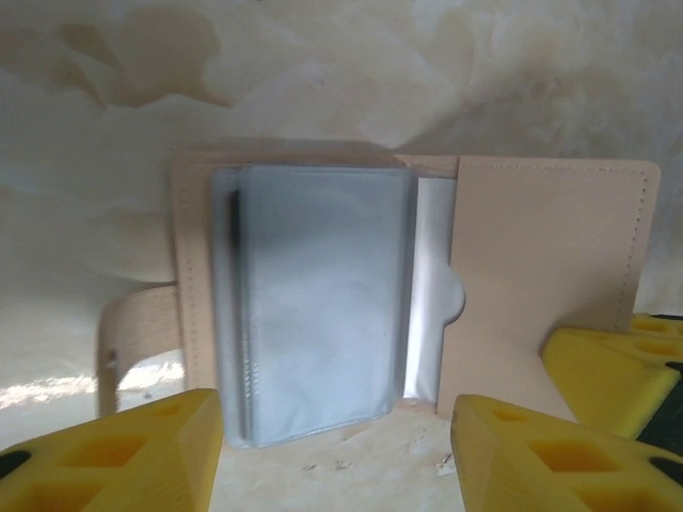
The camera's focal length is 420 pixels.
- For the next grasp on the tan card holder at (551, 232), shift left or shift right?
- The tan card holder is positioned to the gripper's right.
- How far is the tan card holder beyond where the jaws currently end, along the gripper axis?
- The remaining forward travel before the fingers are even with the tan card holder is 2.3 inches.
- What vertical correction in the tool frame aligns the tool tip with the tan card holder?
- Aligning the fingers with the tan card holder, as seen in the wrist camera, takes a vertical move of 0.8 inches up.
